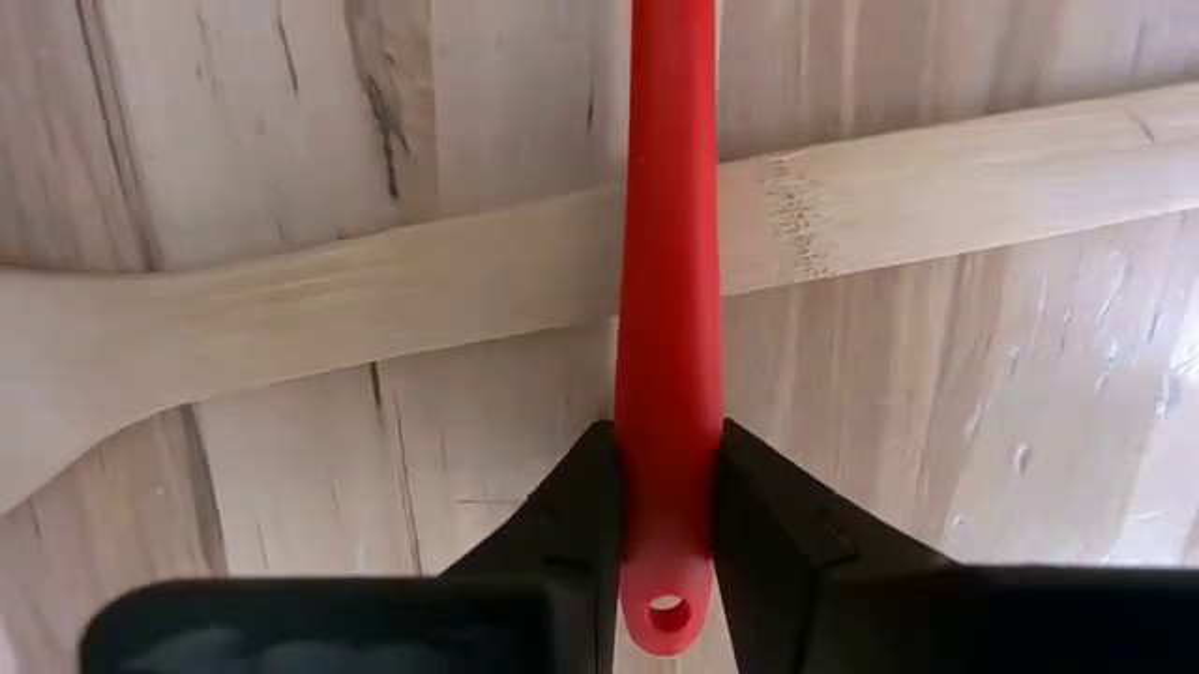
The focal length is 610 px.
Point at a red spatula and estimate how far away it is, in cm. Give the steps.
Position in the image: (667, 352)
Endpoints: (619, 327), (720, 327)
Size in the image = 720 − 619 = 101 px
Physical size ≈ 1.4 cm
Distance from the camera = focal length × physical size / size in the image = 610 × 1.4 / 101 = 8.5 cm
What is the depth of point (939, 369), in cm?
10.3
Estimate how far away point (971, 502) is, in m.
0.11
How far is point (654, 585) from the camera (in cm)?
8.8
